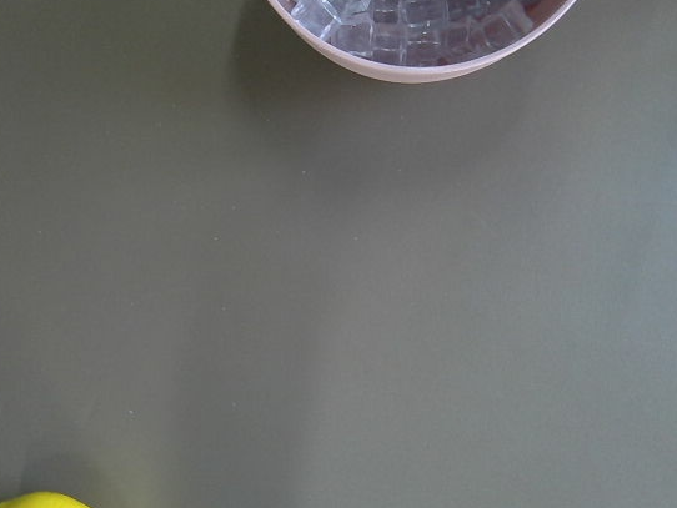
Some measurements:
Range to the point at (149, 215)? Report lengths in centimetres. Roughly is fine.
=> 40 centimetres.
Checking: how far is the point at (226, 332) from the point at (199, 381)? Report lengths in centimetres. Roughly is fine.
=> 4 centimetres.
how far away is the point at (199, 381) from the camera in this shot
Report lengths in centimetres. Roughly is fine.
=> 39 centimetres.
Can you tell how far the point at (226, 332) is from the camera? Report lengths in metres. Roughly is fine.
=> 0.39 metres.
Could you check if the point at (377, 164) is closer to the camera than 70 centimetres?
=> Yes.
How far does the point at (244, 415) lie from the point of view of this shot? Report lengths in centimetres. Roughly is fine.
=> 39 centimetres.
